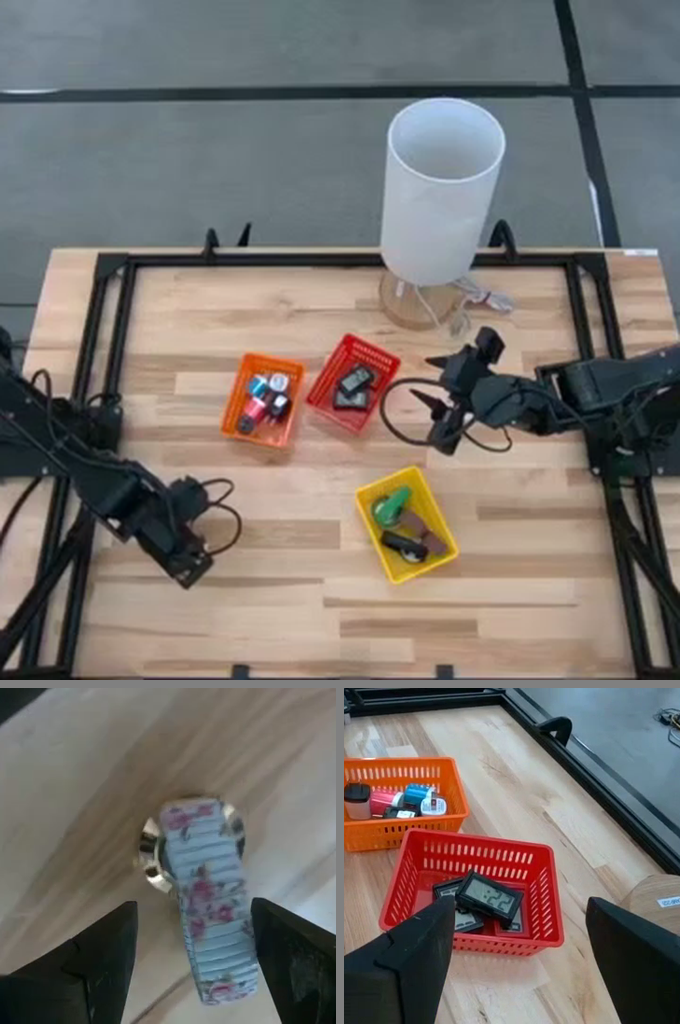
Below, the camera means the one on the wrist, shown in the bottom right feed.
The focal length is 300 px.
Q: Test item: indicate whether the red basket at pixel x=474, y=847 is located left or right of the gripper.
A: left
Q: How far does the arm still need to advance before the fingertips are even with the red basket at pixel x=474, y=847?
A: 209 millimetres
